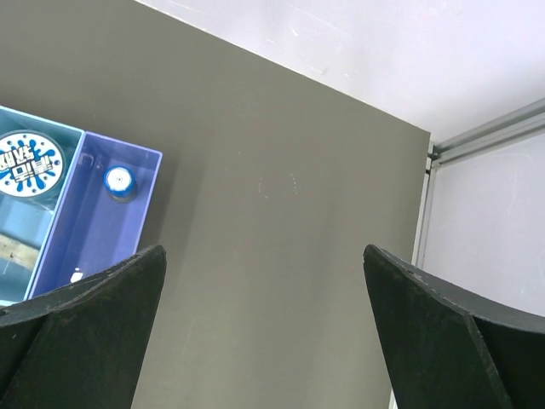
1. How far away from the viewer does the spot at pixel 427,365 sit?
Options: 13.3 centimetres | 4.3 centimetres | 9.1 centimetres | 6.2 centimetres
9.1 centimetres
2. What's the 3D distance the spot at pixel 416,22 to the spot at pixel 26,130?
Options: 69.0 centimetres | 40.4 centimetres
40.4 centimetres
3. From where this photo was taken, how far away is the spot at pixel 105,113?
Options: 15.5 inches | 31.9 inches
15.5 inches
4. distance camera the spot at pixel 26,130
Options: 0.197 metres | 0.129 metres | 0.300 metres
0.300 metres
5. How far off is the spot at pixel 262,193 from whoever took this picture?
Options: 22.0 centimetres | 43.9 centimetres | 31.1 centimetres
43.9 centimetres
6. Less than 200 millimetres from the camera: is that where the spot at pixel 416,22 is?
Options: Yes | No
No
